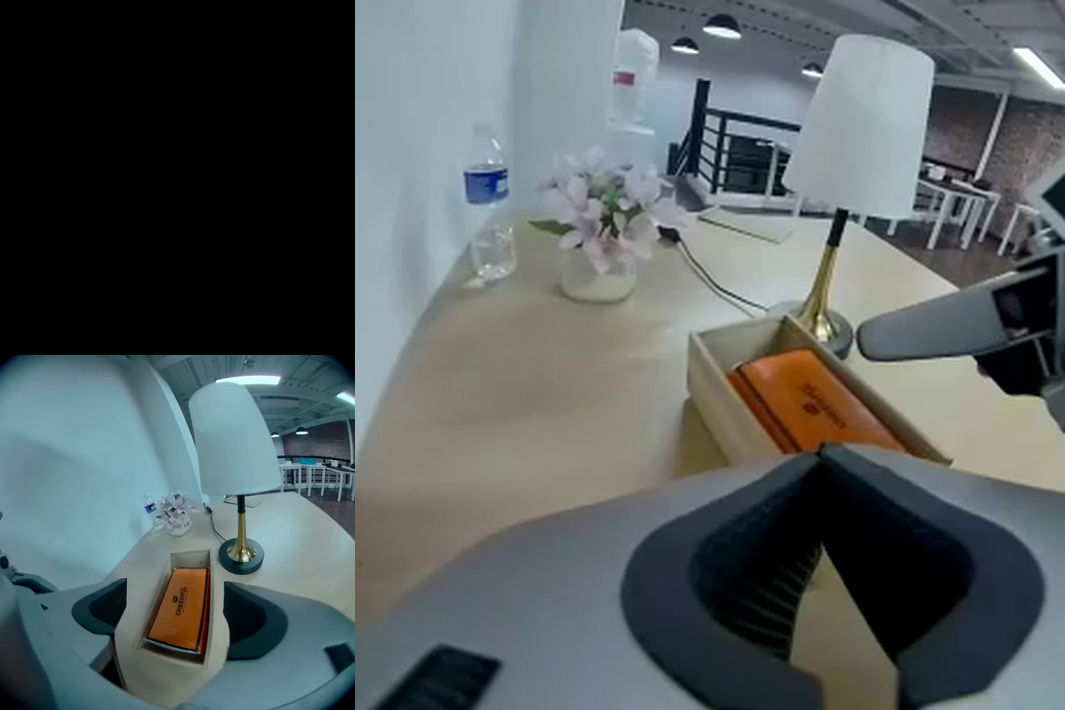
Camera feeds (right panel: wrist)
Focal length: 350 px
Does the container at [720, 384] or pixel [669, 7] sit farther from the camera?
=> Pixel [669, 7]
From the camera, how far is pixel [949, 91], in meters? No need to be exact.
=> 3.32 m
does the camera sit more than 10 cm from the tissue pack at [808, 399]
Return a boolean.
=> True
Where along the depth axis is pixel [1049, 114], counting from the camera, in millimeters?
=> 2194 mm
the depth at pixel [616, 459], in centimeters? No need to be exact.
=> 31 cm
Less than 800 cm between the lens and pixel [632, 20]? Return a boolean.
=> True
